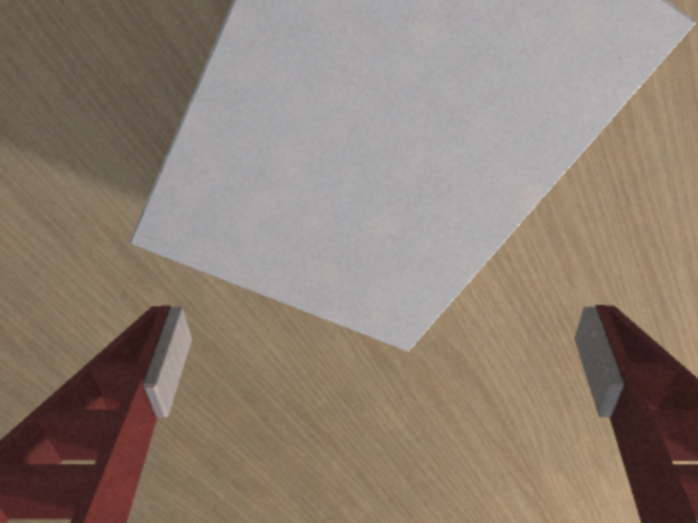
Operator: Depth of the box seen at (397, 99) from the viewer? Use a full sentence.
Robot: The z-distance from the camera to the box seen at (397, 99) is 17.6 cm.
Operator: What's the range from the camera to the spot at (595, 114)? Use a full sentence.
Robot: Seen from the camera, the spot at (595, 114) lies at a depth of 17.7 cm.
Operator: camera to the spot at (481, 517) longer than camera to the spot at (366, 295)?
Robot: Yep.
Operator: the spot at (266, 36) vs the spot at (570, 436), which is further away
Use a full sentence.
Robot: Between the spot at (266, 36) and the spot at (570, 436), the object deeper in the scene is the spot at (570, 436).
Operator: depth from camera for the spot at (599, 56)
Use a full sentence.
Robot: The depth of the spot at (599, 56) is 16.7 cm.
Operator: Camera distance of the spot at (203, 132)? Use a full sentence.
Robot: In camera coordinates, the spot at (203, 132) has a depth of 18.4 cm.
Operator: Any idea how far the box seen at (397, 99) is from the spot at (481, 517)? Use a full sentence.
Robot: The Euclidean distance from the box seen at (397, 99) to the spot at (481, 517) measures 28.9 cm.
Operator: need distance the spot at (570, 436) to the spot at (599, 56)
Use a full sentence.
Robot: The real-world distance between the spot at (570, 436) and the spot at (599, 56) is approximately 22.0 cm.
